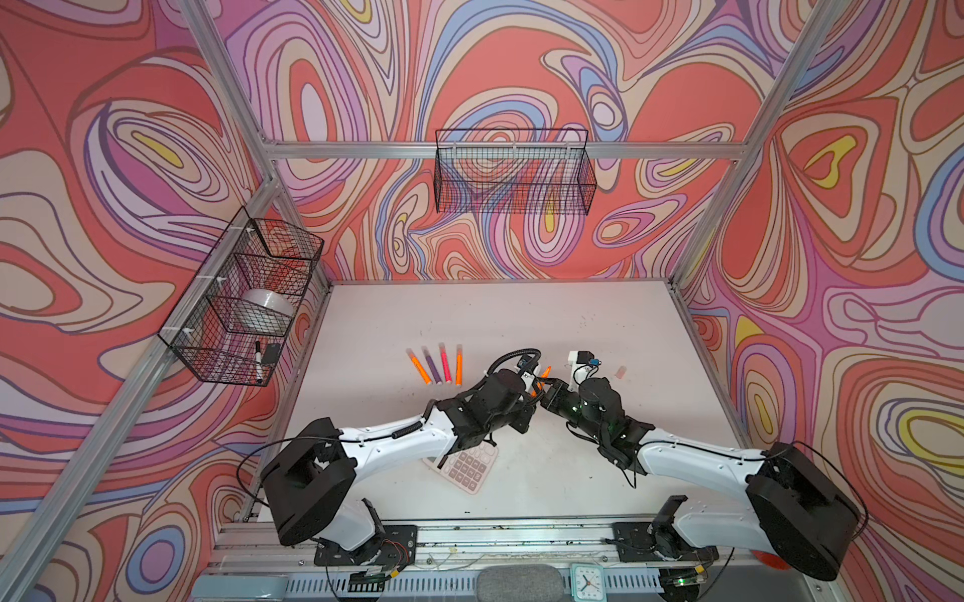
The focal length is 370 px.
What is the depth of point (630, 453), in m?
0.615
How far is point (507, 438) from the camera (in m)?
0.895
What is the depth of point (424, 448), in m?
0.544
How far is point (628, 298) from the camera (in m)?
1.256
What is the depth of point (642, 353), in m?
1.068
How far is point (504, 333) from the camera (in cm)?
109.8
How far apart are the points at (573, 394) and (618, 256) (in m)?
0.649
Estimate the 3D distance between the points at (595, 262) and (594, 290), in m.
0.098
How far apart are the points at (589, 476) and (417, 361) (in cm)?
52.3
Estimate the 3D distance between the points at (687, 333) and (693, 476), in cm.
67.9
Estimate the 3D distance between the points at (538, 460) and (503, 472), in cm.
8.9
